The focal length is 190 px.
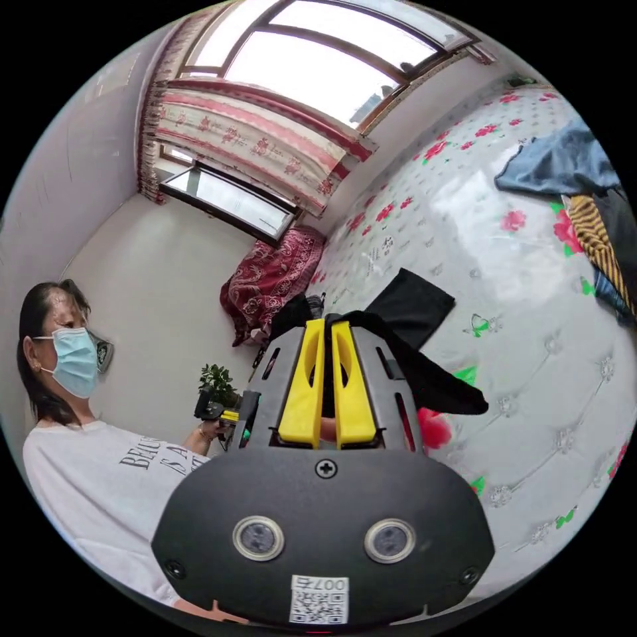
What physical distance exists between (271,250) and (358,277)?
4.482 feet

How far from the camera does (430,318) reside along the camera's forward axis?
51.7cm

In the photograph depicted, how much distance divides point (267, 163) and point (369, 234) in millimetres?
1420

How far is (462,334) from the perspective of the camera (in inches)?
16.02

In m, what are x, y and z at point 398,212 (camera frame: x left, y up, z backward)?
(-0.495, 0.712, -1.003)

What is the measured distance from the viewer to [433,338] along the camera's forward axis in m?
0.483

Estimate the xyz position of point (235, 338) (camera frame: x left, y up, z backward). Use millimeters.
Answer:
(967, -148, -2013)

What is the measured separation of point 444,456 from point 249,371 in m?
2.064

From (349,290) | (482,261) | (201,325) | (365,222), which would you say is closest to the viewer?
(482,261)

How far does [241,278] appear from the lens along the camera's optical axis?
185.9 centimetres

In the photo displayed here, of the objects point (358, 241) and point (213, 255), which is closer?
point (358, 241)

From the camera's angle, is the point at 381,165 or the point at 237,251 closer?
the point at 381,165

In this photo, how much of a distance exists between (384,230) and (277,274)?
4.009ft

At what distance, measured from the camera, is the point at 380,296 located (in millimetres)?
792

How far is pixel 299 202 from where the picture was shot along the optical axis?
1.834m

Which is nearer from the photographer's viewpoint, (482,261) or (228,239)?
(482,261)

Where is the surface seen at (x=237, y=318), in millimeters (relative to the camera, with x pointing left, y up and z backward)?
(970, 73, -2055)

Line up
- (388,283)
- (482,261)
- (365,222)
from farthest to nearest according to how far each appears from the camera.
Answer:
(365,222)
(388,283)
(482,261)

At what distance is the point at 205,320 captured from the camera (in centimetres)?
197.2

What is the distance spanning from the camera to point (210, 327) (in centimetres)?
197.9

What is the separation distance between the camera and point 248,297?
5.953 feet

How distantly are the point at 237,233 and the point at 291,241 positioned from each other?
3.060ft

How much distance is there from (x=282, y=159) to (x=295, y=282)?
53.39 inches
